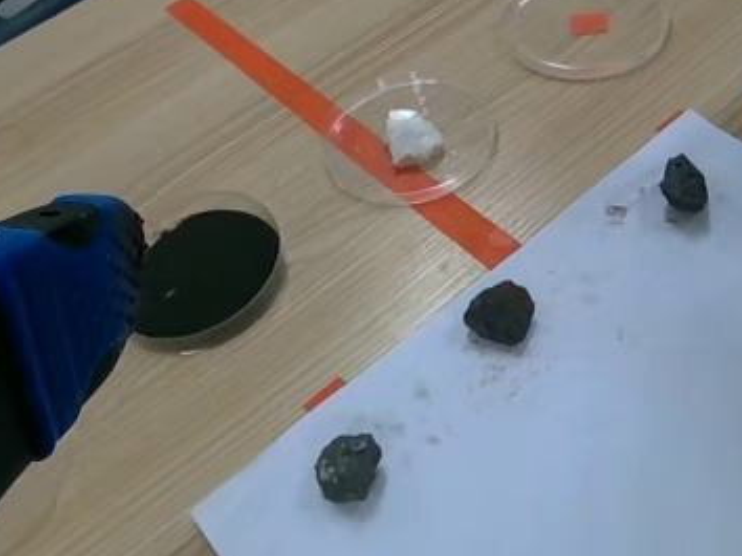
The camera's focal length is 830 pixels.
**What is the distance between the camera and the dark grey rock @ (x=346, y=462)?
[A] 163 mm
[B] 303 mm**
[B]

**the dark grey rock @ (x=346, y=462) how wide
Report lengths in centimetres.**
2.3 cm.

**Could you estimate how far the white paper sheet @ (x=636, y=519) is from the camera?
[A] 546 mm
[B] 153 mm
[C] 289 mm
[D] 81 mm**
[C]

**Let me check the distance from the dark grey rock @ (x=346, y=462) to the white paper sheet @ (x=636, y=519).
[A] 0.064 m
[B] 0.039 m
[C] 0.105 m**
[C]

